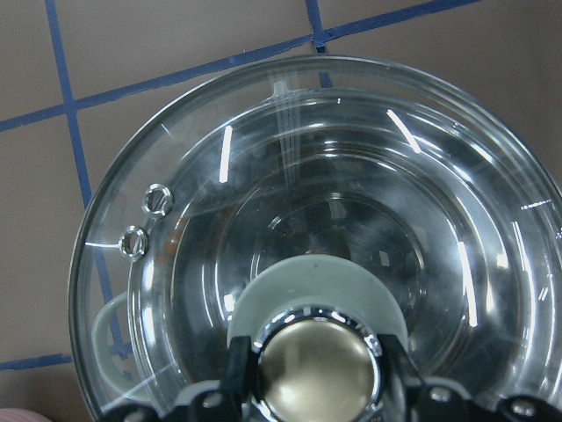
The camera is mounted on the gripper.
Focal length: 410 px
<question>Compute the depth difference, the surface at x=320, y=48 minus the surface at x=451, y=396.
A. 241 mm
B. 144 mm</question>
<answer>A</answer>
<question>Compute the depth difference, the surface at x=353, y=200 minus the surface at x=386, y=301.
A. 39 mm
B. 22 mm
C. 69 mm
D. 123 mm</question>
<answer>C</answer>
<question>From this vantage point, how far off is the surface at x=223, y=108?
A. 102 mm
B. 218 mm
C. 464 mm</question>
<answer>B</answer>
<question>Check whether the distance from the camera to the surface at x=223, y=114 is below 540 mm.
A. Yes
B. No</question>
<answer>A</answer>
